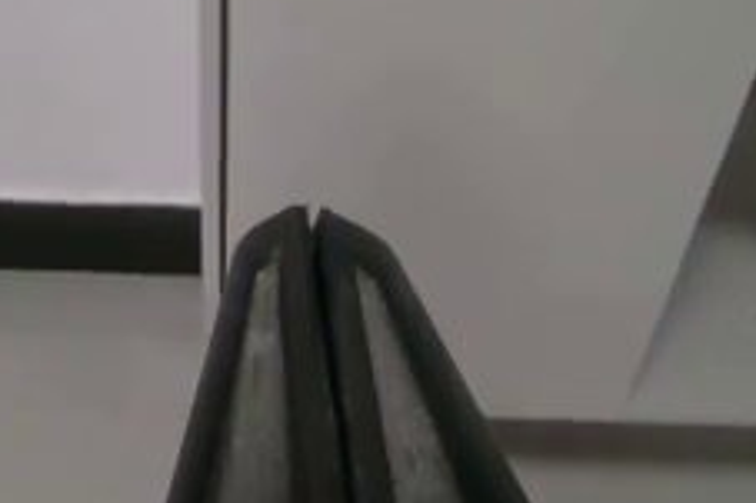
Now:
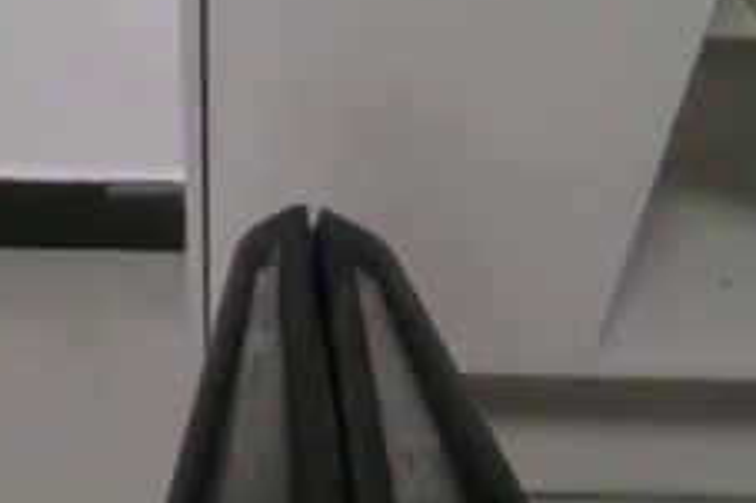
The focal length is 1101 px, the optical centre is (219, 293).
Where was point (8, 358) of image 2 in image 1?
[17, 387]
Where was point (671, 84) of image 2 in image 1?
[719, 126]
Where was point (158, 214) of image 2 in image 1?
[174, 239]
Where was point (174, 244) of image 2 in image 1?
[190, 268]
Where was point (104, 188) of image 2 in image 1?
[120, 211]
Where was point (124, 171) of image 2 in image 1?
[140, 195]
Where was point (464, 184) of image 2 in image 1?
[498, 227]
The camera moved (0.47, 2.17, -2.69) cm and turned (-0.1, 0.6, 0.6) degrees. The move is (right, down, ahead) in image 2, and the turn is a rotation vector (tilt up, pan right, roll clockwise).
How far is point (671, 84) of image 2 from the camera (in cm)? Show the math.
In image 1: (719, 126)
Lens distortion: small
With the camera's turn undone = (719, 126) rotated by (0.1, -0.6, -0.6) degrees = (704, 120)
Disparity in y = 120 - 84 = 36 px
Pixels from centre = 120 - 293 = -173 px
Depth = (focal length * move down - pixels from centre * move ahead) / disparity = (1101 * 2.17 - (-173) * (-2.69)) / 36 = (2389.17 - 465.37) / 36 = 1923.8 / 36 = 53.4 cm
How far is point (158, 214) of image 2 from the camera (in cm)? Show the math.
In image 1: (174, 239)
Lens distortion: small
With the camera's turn undone = (174, 239) rotated by (0.1, -0.6, -0.6) degrees = (162, 238)
Disparity in y = 238 - 214 = 24 px
Pixels from centre = 238 - 293 = -55 px
Depth = (focal length * move down - pixels from centre * move ahead) / disparity = (1101 * 2.17 - (-55) * (-2.69)) / 24 = (2389.17 - 147.95) / 24 = 2241.22 / 24 = 93.4 cm
